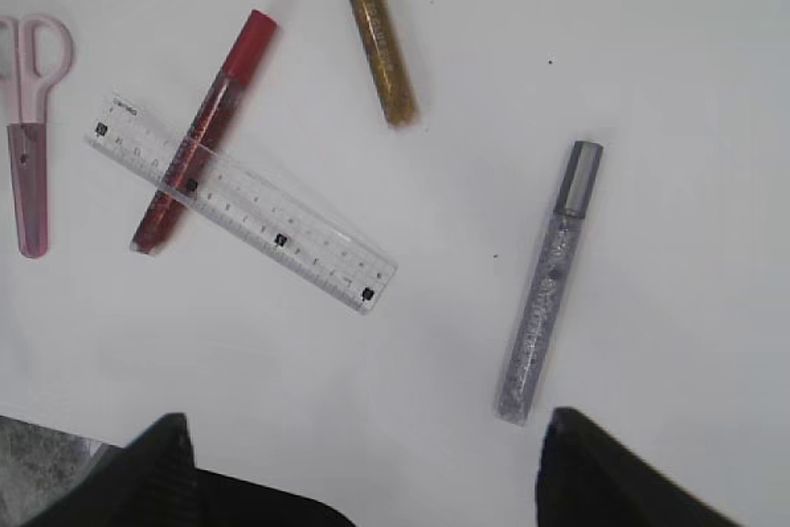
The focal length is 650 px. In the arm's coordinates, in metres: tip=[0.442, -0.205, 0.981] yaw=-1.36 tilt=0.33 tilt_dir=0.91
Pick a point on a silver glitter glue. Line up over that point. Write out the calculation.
Silver glitter glue: pixel (548, 281)
Spot straight below the gripper: (443, 275)
Gap right in the picture ≈ 0.047 m
Gap up in the picture ≈ 0.000 m
Picture right, in the arm's axes = (cos(yaw), sin(yaw)) = (cos(-1.36), sin(-1.36)) = (0.209, -0.978)
Picture up, in the arm's axes = (-sin(yaw), cos(yaw)) = (0.978, 0.209)
Move = gap right × picture right + gap up × picture up = 0.047 × (0.209, -0.978) + 0.000 × (0.978, 0.209) = (0.010, -0.046) m
Target = tip + move = (0.442, -0.205) + (0.010, -0.046) = (0.452, -0.251) m
Length of the move = √(0.010² + (-0.046)²) = 0.047 m
Lined up to begin with (within 0.02 m)? 0.047 ≥ 0.02, so no
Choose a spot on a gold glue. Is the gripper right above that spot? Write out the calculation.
Gold glue: pixel (383, 56)
Spot straight below the gripper: (443, 275)
Gap right in the picture ≈ -0.028 m
Gap up in the picture ≈ 0.099 m
Picture right, in the arm's axes = (cos(yaw), sin(yaw)) = (cos(-1.36), sin(-1.36)) = (0.209, -0.978)
Picture up, in the arm's axes = (-sin(yaw), cos(yaw)) = (0.978, 0.209)
Move = gap right × picture right + gap up × picture up = -0.028 × (0.209, -0.978) + 0.099 × (0.978, 0.209) = (0.091, 0.048) m
Target = tip + move = (0.442, -0.205) + (0.091, 0.048) = (0.533, -0.157) m
Length of the move = √(0.091² + 0.048²) = 0.103 m
Lined up (within 0.02 m)? 0.103 ≥ 0.02, so no
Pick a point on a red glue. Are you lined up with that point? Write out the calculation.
Red glue: pixel (204, 130)
Spot straight below the gripper: (443, 275)
Gap right in the picture ≈ -0.114 m
Gap up in the picture ≈ 0.068 m
Picture right, in the arm's axes = (cos(yaw), sin(yaw)) = (cos(-1.36), sin(-1.36)) = (0.209, -0.978)
Picture up, in the arm's axes = (-sin(yaw), cos(yaw)) = (0.978, 0.209)
Move = gap right × picture right + gap up × picture up = -0.114 × (0.209, -0.978) + 0.068 × (0.978, 0.209) = (0.043, 0.126) m
Target = tip + move = (0.442, -0.205) + (0.043, 0.126) = (0.485, -0.079) m
Length of the move = √(0.043² + 0.126²) = 0.133 m
Lined up (within 0.02 m)? 0.133 ≥ 0.02, so no
